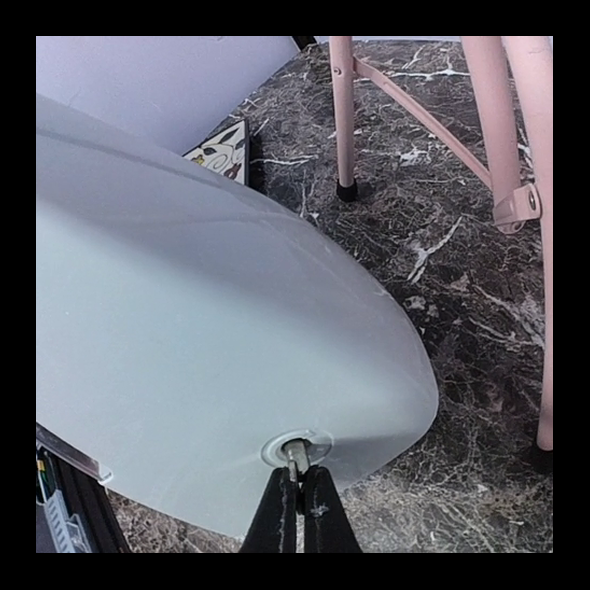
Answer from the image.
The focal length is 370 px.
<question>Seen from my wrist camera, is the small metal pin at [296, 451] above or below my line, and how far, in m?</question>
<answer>up by 0.011</answer>
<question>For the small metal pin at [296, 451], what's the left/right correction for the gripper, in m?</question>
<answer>left by 0.001</answer>
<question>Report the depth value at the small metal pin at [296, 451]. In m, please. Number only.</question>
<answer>0.091</answer>
